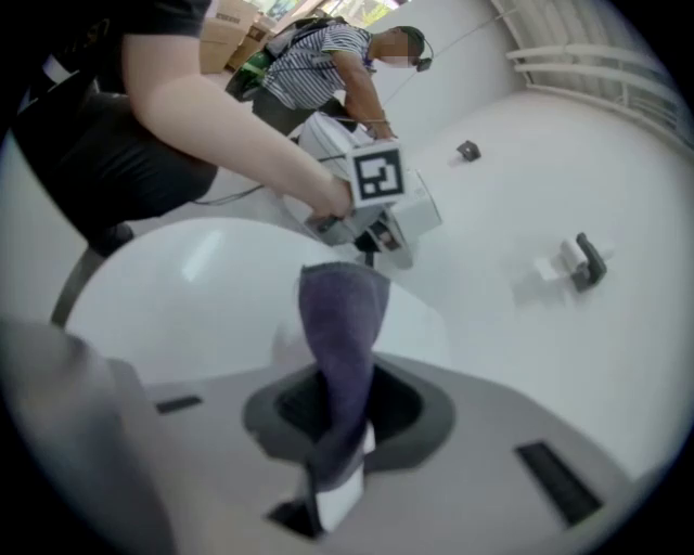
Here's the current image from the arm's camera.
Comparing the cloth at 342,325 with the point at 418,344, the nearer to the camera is the cloth at 342,325.
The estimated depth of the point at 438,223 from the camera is 69.3 centimetres.
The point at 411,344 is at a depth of 29.8 centimetres.
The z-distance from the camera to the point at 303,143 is 53.9 centimetres.
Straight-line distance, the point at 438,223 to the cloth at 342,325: 78.1 centimetres.
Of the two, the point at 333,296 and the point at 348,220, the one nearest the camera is the point at 333,296.
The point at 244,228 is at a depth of 14.6 centimetres.
